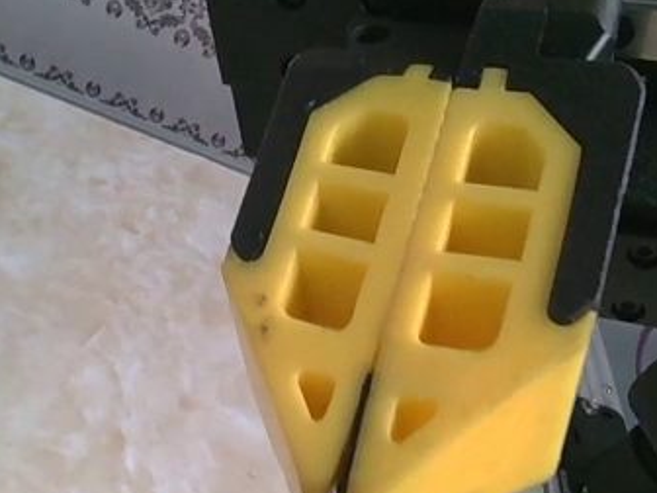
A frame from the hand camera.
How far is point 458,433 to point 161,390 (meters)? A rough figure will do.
Roughly 0.37 meters.
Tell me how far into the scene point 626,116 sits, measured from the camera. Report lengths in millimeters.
Somewhere near 107 millimeters.
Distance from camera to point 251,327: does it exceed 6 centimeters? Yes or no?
Yes.
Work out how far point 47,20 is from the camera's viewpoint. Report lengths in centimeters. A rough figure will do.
About 67 centimeters.
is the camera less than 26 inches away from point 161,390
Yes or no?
Yes.
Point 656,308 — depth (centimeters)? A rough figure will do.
Somewhere near 15 centimeters.
